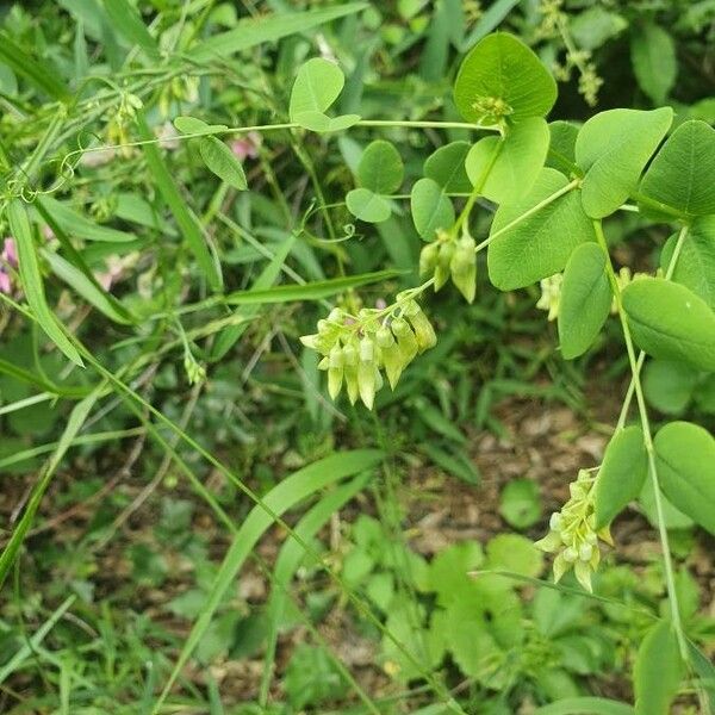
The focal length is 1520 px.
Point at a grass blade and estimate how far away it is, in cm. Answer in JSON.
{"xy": [260, 526], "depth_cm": 52.2}
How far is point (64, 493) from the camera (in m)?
0.697
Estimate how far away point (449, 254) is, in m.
0.315
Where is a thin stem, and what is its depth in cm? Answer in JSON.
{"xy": [647, 446], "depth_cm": 32.8}
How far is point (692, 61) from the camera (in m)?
0.662
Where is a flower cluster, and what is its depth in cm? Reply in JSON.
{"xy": [371, 346], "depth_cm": 32.3}
